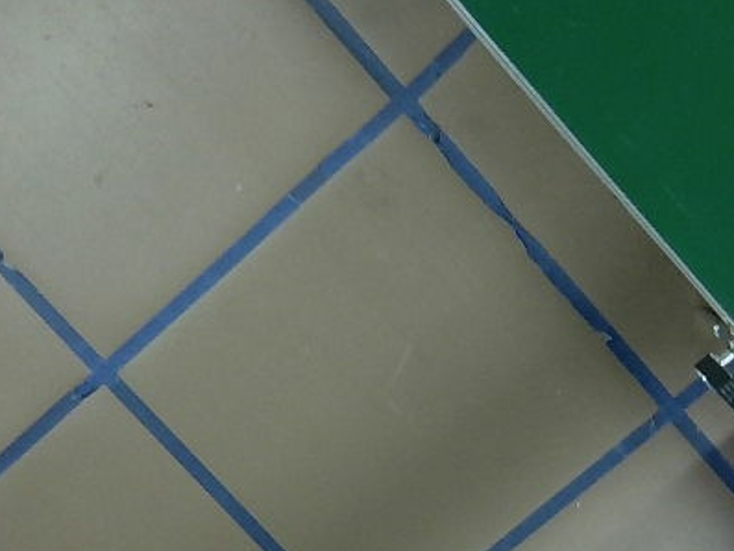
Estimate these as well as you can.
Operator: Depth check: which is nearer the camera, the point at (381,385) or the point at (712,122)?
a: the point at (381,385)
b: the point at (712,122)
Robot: b
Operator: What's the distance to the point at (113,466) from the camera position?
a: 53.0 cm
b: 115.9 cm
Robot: a
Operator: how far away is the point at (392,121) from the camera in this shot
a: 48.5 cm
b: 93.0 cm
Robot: a
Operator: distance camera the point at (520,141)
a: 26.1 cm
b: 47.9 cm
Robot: b
